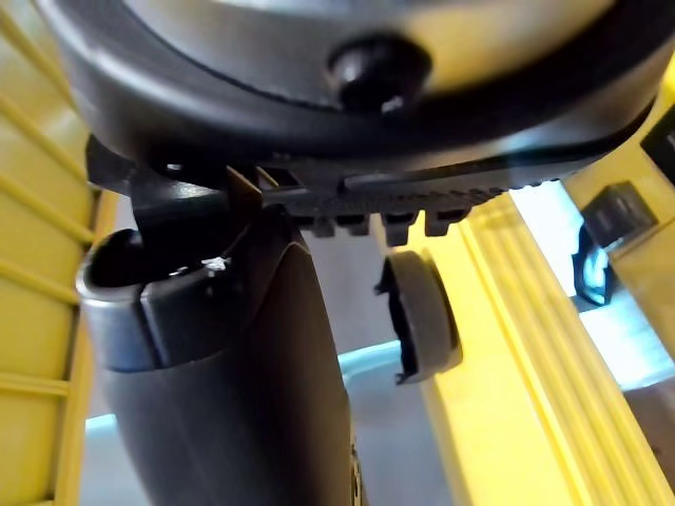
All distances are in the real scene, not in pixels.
<question>What distance is there between pixel (256, 337) and pixel (296, 208)? Round it. Tell me briefly.</question>
<answer>Around 4 centimeters, point to point.</answer>
<question>Is pixel (482, 196) farther from the camera than pixel (77, 47), or is it the other way around? Answer in a sentence.</question>
<answer>That's pixel (482, 196).</answer>
<question>How far apart are pixel (482, 196) and pixel (77, 47) in real space, point to point? Round it. Tell me briefly.</question>
<answer>Approximately 8 centimeters.</answer>
<question>Need to know the nearer one: pixel (621, 63) or pixel (296, 208). Answer in a sentence.</question>
<answer>That's pixel (621, 63).</answer>
<question>What's the camera's distance to pixel (310, 402)? Round it. Answer in a sentence.</question>
<answer>Its depth is about 7 centimeters.</answer>
